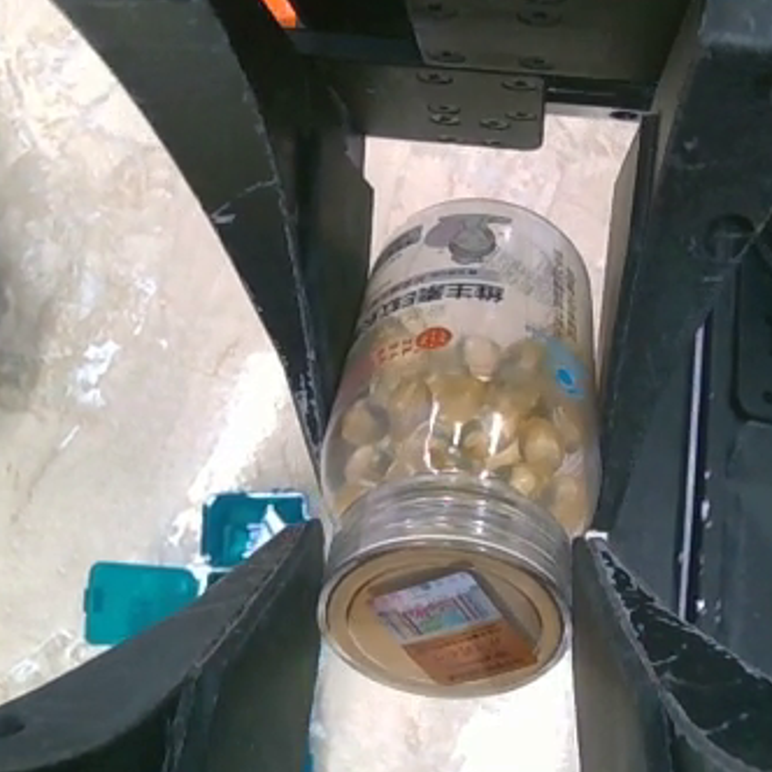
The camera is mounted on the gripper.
Question: Please estimate the fingertips' distance from the pill bottle. In cm, please. Answer in a sentence.
Answer: It's 2 cm.

